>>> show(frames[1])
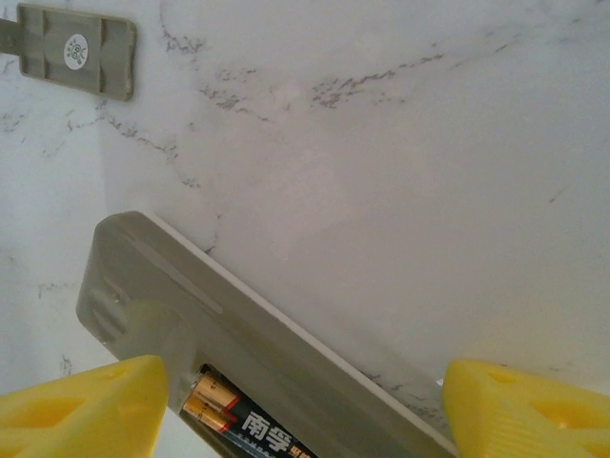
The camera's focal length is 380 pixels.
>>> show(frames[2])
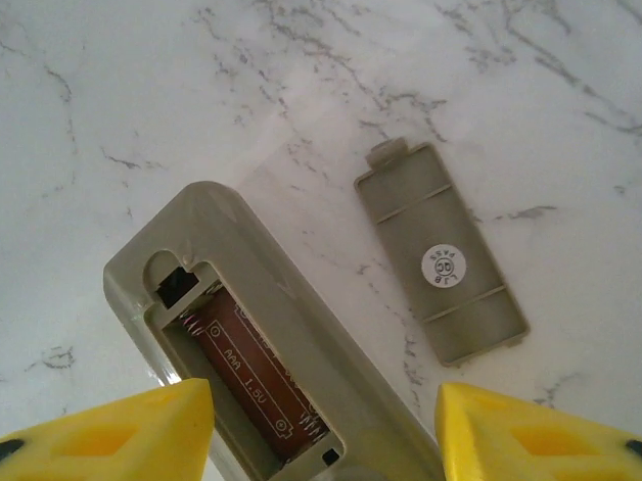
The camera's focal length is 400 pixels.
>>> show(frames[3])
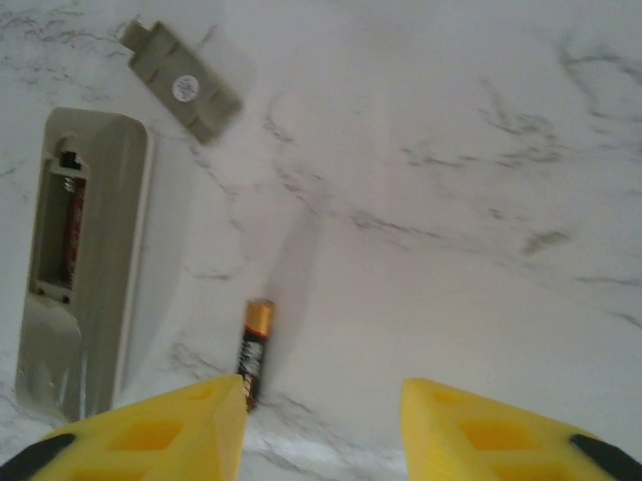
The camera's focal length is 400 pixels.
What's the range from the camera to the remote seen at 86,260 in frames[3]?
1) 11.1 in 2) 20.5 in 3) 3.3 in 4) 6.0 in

4

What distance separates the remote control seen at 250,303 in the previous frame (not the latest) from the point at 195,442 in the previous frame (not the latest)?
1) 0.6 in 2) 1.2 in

2

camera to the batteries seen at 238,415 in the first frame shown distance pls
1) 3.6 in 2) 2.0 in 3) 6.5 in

1

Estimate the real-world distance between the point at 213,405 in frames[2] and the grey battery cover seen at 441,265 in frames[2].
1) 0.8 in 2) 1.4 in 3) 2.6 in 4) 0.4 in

3

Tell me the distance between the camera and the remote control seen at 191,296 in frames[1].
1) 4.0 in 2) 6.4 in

1

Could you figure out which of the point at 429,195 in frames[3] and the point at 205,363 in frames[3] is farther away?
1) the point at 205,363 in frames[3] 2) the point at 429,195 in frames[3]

1

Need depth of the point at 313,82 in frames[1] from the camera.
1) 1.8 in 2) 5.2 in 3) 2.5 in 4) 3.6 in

4

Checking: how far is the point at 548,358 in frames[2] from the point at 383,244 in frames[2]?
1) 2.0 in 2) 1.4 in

1

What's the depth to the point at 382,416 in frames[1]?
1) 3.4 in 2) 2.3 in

1

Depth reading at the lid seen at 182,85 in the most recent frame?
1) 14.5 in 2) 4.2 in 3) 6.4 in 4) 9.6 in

3

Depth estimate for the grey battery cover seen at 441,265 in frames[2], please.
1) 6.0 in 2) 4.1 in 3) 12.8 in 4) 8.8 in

2

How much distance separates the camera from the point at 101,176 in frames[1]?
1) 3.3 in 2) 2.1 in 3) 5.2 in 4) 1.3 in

3

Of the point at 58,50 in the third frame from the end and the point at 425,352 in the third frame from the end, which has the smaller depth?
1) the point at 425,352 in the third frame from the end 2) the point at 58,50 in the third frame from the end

1

